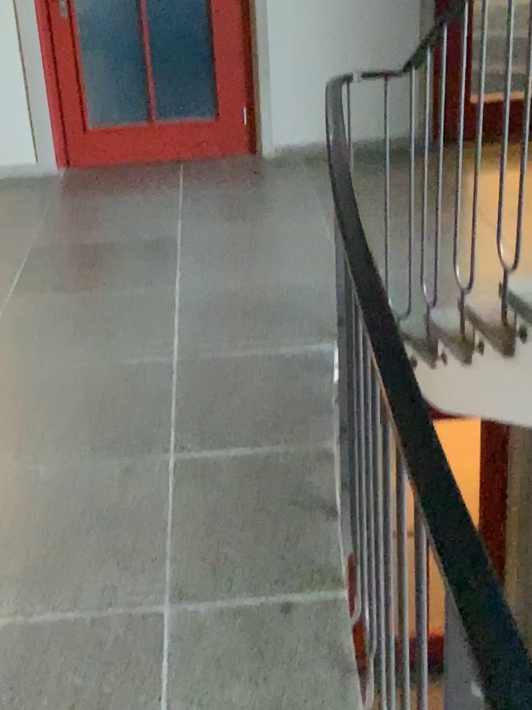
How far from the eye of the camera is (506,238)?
4588 millimetres

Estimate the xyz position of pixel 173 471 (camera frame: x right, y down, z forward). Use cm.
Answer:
(-26, 33, 301)

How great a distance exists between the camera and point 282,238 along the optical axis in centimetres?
483

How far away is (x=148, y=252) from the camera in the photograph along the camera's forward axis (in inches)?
186

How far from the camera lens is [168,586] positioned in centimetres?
252

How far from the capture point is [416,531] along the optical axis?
1325 mm

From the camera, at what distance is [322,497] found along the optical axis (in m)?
2.84

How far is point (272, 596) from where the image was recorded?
96.4 inches

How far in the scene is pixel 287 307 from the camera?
4.08m

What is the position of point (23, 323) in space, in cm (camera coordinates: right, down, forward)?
(-93, -12, 406)

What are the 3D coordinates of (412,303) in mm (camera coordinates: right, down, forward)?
(475, -170, 3449)

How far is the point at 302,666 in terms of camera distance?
88.3 inches
